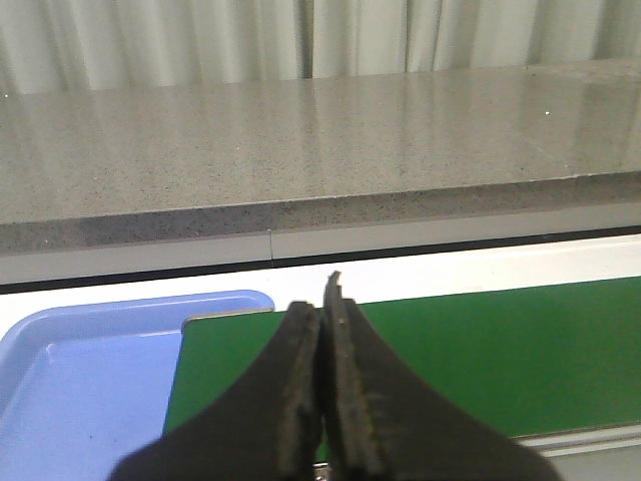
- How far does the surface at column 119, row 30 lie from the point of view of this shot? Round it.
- 109 centimeters
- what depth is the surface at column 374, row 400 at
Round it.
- 7 centimeters
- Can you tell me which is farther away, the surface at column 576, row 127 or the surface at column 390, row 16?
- the surface at column 390, row 16
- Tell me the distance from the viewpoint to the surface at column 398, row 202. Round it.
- 59 centimeters
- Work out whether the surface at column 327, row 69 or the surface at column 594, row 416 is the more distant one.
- the surface at column 327, row 69
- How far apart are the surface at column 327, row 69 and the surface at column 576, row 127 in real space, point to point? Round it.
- 60 centimeters
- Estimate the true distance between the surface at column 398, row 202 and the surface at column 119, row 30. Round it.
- 83 centimeters
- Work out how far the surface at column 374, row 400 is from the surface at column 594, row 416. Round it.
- 33 centimeters
